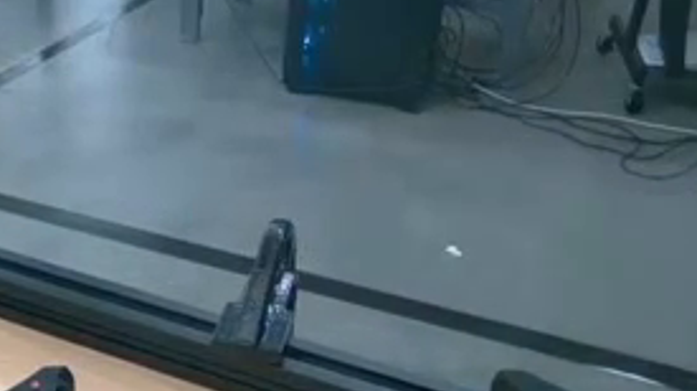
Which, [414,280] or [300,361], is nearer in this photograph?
[300,361]

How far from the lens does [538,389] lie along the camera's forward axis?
10.0cm

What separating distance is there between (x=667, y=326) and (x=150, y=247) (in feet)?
3.64

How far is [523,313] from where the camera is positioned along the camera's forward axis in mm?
1790

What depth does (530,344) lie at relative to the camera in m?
1.70

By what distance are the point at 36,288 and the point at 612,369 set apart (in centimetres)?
151.7

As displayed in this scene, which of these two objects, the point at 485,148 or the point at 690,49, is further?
the point at 690,49

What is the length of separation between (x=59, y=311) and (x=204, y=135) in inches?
81.89

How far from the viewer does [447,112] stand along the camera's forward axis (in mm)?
2683

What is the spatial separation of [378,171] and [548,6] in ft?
5.13

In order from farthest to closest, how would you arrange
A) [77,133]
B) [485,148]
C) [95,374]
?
[485,148], [77,133], [95,374]

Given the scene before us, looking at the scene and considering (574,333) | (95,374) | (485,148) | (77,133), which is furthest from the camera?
(485,148)

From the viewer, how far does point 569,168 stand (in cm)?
243.6

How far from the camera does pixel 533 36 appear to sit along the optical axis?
10.551ft

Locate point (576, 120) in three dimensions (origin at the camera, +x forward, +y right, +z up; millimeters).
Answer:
(2678, 668, 215)

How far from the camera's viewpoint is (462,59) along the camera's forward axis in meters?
3.01

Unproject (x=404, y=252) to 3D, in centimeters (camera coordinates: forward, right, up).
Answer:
(194.2, 12.1, -13.4)

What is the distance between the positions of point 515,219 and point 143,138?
1.02 metres

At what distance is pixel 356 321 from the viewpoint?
168.1 centimetres

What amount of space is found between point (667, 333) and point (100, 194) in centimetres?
131.1

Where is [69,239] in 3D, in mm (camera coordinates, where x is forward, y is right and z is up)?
(1801, -634, -98)

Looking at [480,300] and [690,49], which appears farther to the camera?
[690,49]

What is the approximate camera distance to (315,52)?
102.36 inches
